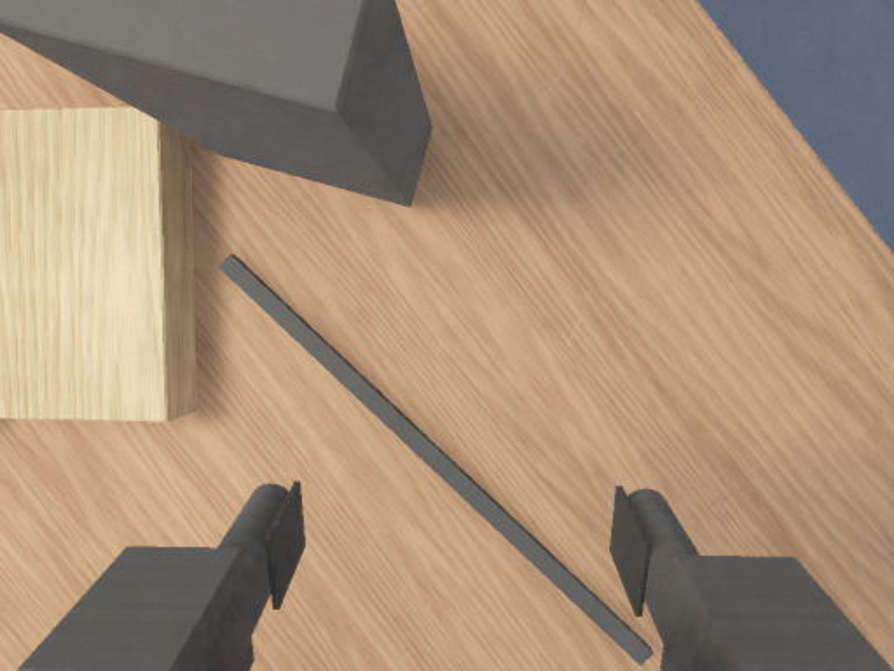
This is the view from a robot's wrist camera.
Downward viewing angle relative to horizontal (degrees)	85
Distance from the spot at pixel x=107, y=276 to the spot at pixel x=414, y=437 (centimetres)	15.0
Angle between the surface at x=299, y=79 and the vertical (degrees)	90
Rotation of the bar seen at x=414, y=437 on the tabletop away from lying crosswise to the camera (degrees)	43
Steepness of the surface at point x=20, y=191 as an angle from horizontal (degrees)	0
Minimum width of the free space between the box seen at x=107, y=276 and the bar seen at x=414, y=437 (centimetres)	1.4
